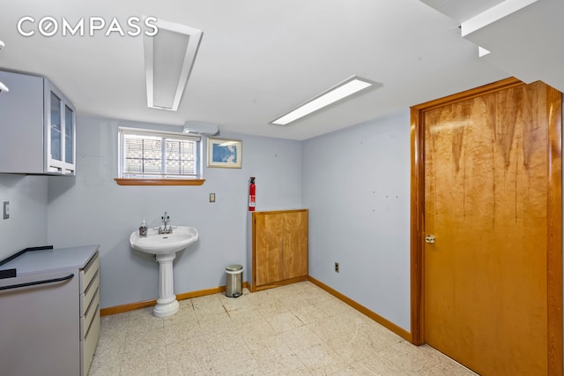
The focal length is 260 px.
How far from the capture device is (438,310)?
2297 millimetres

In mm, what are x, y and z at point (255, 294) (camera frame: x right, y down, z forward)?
(-361, 1428, 3459)

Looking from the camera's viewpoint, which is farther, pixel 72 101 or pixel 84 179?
pixel 84 179

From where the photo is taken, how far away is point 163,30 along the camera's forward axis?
1219 mm

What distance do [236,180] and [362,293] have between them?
215cm

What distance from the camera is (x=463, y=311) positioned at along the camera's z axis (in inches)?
83.0

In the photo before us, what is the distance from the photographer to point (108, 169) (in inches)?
114

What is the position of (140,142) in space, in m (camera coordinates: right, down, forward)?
(-1.71, -0.55, 3.12)

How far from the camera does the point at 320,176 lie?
3.71 metres

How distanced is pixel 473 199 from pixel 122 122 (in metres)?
3.57

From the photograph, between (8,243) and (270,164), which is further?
(270,164)

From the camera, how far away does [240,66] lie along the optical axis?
158cm

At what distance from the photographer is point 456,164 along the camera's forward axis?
2.14m

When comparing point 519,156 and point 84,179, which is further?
point 84,179

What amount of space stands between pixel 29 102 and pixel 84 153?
1.19 metres

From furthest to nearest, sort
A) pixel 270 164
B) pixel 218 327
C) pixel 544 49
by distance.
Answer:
pixel 270 164 > pixel 218 327 > pixel 544 49

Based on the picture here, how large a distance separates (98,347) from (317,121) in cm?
307

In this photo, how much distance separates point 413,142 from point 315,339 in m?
2.08

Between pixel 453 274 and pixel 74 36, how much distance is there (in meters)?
3.02

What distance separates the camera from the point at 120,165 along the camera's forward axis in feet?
9.78

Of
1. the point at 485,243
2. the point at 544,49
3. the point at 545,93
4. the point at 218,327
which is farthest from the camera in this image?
the point at 218,327

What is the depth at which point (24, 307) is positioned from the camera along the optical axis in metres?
1.67

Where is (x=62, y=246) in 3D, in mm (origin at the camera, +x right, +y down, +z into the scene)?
(-2315, 617, 2709)
